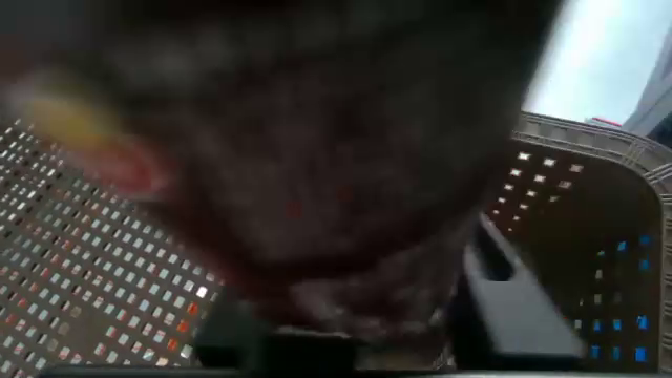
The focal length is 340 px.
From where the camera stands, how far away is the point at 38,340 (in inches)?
9.18

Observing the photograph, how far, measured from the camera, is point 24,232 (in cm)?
28.0

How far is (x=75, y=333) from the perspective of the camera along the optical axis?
9.11 inches

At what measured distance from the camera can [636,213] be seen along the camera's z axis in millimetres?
154

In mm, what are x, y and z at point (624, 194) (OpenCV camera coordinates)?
(132, 1, 157)

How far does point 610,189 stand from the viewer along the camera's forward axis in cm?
16.0

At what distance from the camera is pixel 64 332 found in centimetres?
23.3

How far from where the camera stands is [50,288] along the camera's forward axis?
0.827 ft

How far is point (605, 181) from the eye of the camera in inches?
6.29

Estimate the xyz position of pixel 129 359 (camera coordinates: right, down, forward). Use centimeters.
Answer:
(-13.2, 10.6, 21.8)

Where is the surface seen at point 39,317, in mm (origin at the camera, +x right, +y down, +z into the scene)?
(-209, 88, 241)

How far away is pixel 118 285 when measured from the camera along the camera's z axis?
0.804ft
